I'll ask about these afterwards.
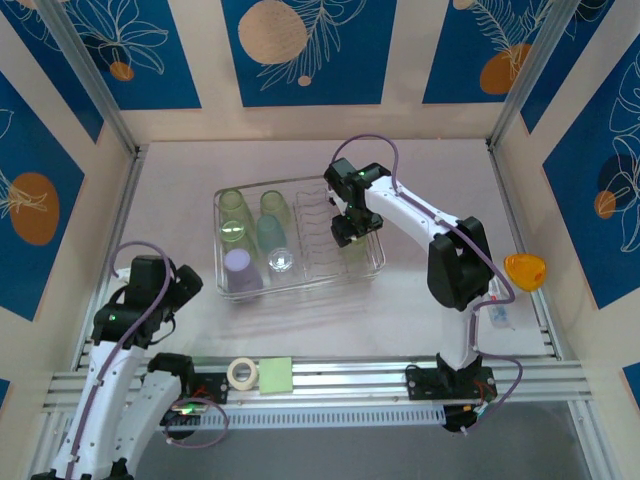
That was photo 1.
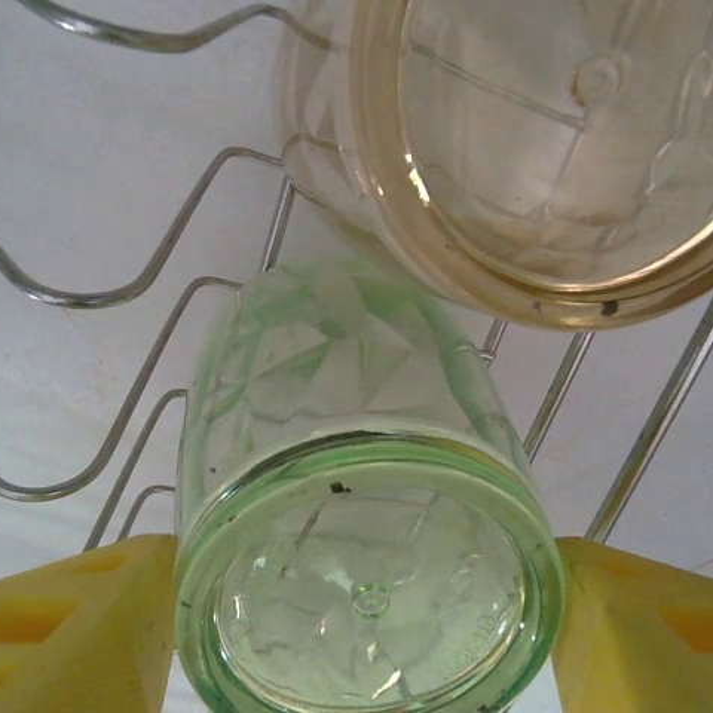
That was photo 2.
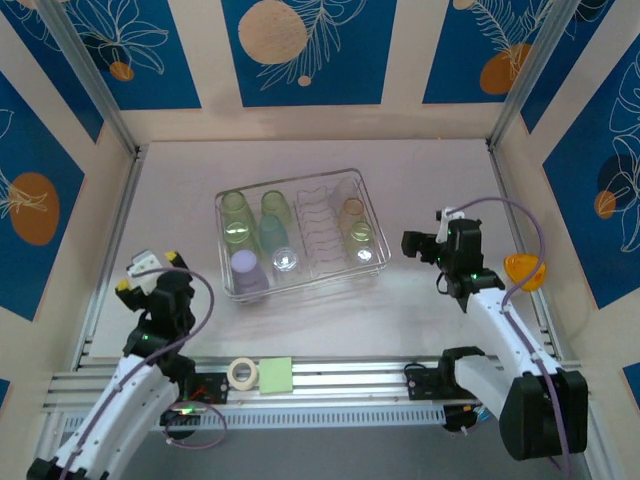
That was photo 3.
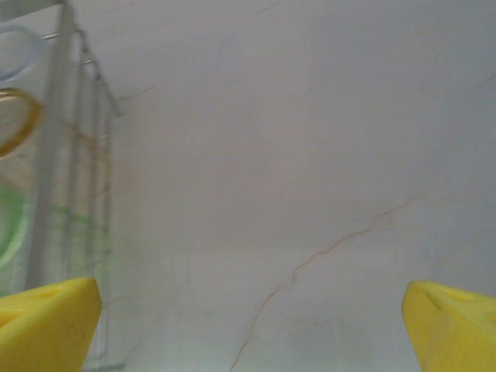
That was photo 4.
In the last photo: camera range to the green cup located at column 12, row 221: 195 millimeters.
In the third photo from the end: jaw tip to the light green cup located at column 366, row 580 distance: 14 millimeters.
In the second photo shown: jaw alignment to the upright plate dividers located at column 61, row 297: Left: 86 millimeters, up: 13 millimeters.
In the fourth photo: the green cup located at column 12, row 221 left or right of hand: Left.
